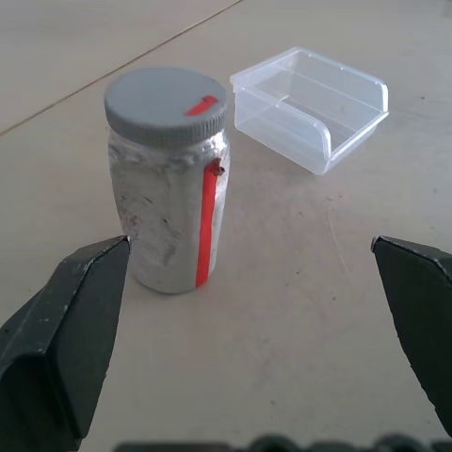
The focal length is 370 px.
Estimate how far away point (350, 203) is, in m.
0.260
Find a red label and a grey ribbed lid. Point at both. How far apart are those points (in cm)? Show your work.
Red label: at (210, 101), depth ≈ 14.4 cm
Grey ribbed lid: at (153, 104), depth ≈ 13.8 cm
Difference in the image plane ≈ 2.1 cm
Depth difference = 14.4 − 13.8 = 0.6 cm
Distance = √(difference in the image plane² + depth difference²) = √(2.1² + 0.6²) = 2.2 cm
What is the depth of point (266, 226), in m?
0.240
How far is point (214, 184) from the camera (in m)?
0.159
